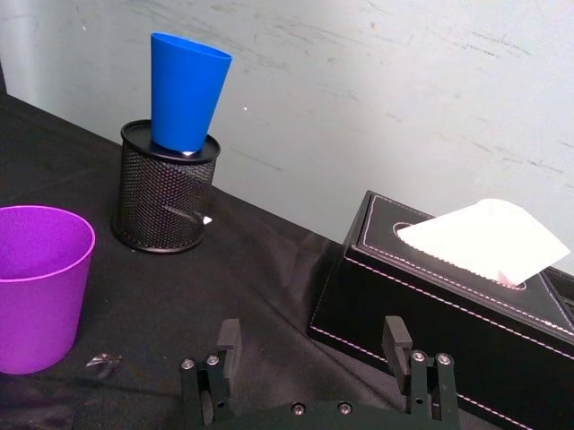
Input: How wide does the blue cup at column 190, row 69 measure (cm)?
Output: About 5.1cm
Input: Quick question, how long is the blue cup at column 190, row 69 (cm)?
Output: About 9.6cm
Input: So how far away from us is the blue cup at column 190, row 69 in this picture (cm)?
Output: About 25.8cm
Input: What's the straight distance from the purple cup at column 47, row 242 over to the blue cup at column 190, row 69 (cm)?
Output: About 15.2cm
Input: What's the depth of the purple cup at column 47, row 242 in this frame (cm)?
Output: About 21.0cm
